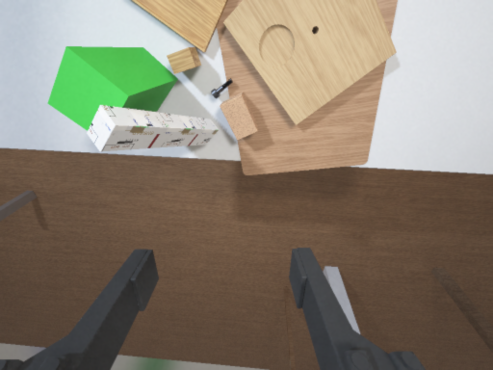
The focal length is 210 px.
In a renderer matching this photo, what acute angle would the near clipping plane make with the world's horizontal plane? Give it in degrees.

34 degrees.

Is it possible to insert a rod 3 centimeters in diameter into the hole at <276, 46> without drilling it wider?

Yes.

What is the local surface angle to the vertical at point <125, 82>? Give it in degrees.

0 degrees.

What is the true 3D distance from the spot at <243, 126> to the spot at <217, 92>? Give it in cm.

7 centimeters.

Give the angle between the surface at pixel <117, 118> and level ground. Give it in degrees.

89 degrees.

